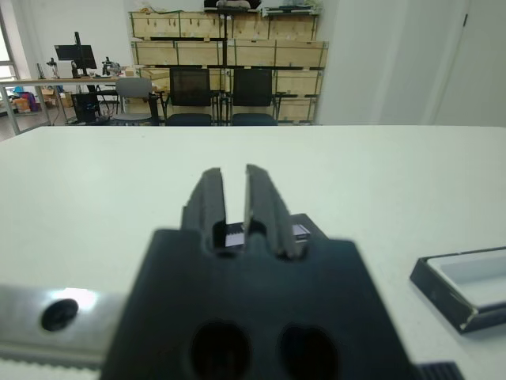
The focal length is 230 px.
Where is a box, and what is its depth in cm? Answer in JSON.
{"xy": [471, 300], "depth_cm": 14.1}
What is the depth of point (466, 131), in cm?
58.8
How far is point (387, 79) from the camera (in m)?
2.606
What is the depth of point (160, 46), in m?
2.704
